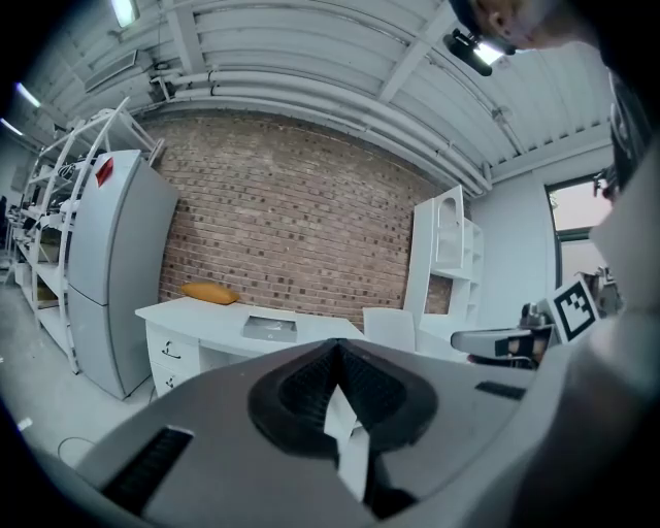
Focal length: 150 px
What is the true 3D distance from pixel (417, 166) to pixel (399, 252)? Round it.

I get 116 cm.

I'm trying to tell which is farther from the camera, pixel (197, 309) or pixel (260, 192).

That would be pixel (260, 192).

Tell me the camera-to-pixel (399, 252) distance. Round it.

Roughly 146 cm from the viewpoint.

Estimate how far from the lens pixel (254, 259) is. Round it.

It's roughly 111 cm from the lens.

